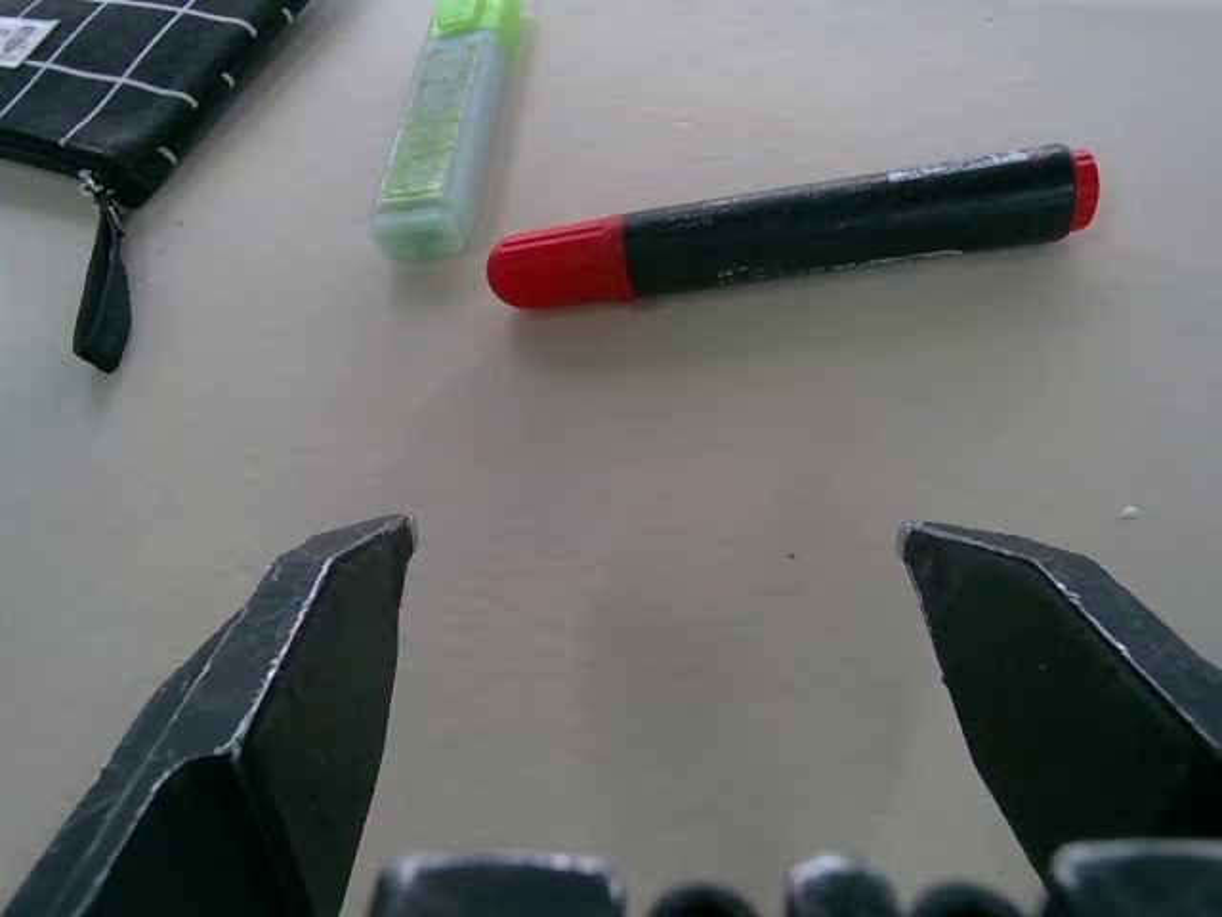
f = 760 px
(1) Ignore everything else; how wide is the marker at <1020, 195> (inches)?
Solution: It's about 0.7 inches across.
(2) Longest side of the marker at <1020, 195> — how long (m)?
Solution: 0.122 metres or so.
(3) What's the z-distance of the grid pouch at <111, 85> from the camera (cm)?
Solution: The grid pouch at <111, 85> sits about 23.4 centimetres away.
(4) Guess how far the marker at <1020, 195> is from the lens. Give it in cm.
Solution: 14.3 centimetres or so.
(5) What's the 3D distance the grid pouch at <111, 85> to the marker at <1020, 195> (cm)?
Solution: I get 25.9 centimetres.
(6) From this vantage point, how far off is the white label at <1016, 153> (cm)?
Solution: Approximately 14.5 centimetres.
